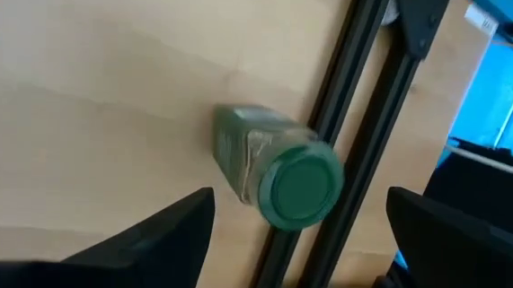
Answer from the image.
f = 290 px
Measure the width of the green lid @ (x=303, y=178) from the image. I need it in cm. Somewhere near 4.4 cm.
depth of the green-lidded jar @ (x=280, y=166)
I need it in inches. Depth: 5.2 in.
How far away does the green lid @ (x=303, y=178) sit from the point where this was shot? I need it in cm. The green lid @ (x=303, y=178) sits about 13.8 cm away.
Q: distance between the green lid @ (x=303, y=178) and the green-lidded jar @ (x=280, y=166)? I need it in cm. Roughly 1.3 cm in a straight line.
